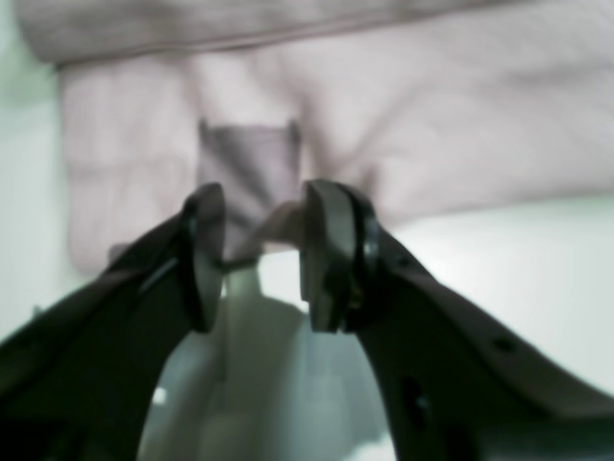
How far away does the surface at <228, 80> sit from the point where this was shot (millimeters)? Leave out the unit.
133
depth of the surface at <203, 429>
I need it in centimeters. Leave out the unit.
12.9
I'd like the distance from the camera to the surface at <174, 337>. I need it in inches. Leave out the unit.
3.5
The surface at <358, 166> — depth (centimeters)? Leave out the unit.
13.2
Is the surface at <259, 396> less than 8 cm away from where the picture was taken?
no
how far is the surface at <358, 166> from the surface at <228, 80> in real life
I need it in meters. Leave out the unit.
0.060
